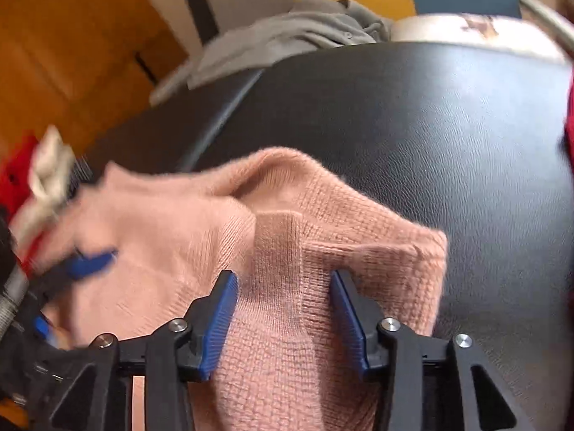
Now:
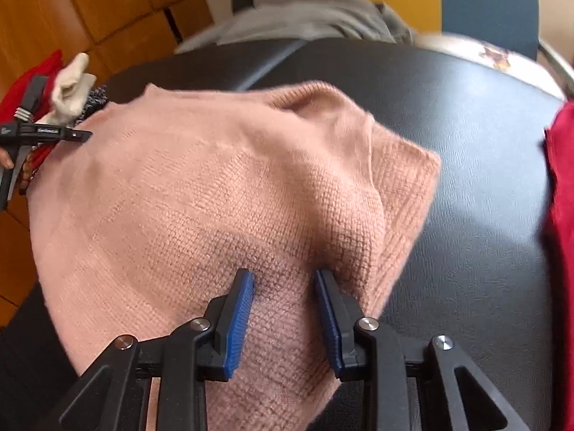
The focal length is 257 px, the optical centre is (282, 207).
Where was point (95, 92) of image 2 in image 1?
[77, 165]
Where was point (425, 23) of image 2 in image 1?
[398, 10]
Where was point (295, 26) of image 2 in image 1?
[261, 48]
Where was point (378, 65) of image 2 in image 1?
[344, 89]
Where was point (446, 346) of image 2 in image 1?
on the gripper
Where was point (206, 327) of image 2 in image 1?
on the gripper
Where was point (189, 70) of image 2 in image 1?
[155, 131]
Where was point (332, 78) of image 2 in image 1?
[290, 123]
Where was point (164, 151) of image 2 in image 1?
[117, 277]
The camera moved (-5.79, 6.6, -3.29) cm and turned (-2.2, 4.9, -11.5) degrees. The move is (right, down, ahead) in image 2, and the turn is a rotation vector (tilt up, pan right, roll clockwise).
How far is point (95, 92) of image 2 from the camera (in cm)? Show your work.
Same point in image 1: (77, 165)
Lens distortion: too large to triangulate
Depth ≈ 48.3 cm
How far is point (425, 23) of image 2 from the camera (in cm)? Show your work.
Same point in image 1: (398, 10)
Lens distortion: too large to triangulate
Depth ≈ 59.5 cm
